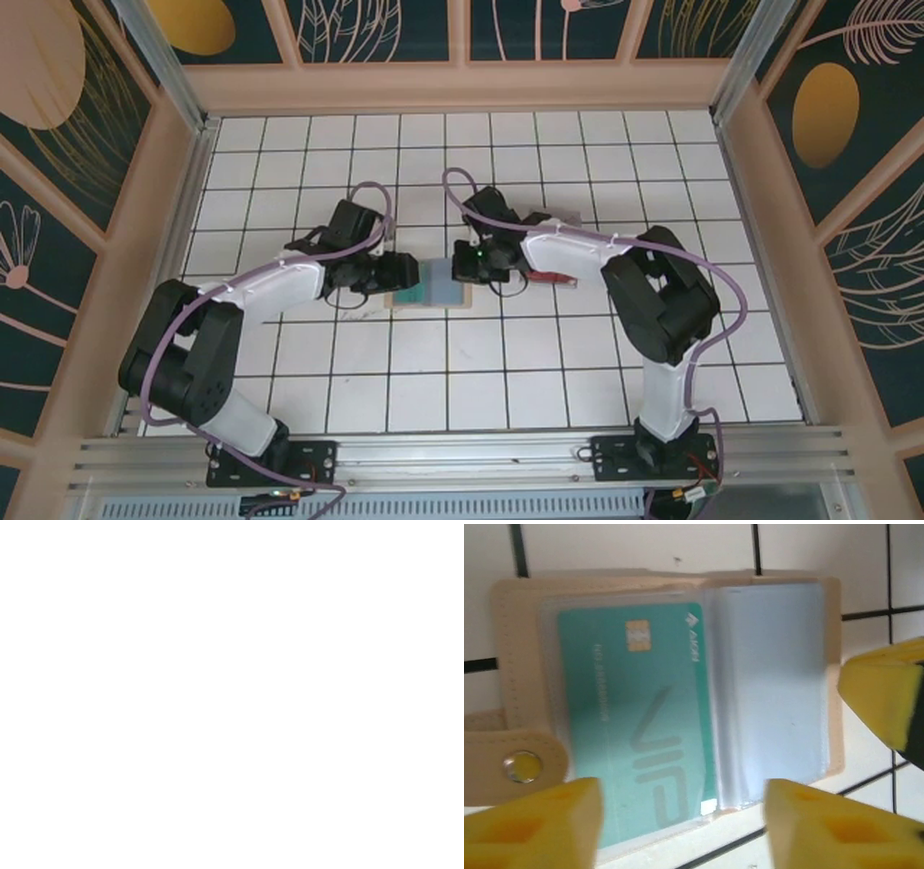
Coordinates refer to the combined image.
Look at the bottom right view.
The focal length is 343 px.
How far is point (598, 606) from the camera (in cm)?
12.1
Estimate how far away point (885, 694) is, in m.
0.13
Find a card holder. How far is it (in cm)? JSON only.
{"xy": [514, 677], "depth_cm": 11.2}
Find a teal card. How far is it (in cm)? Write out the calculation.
Pixel: (638, 721)
Edges: (627, 605), (645, 836)
Size in the image = √((645 − 627)² + (836 − 605)²) = 232 px
Actual size ≈ 8.8 cm
Distance = focal length × actual size / size in the image = 343 × 8.8 / 232 = 13.0 cm
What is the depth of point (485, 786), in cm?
10.5
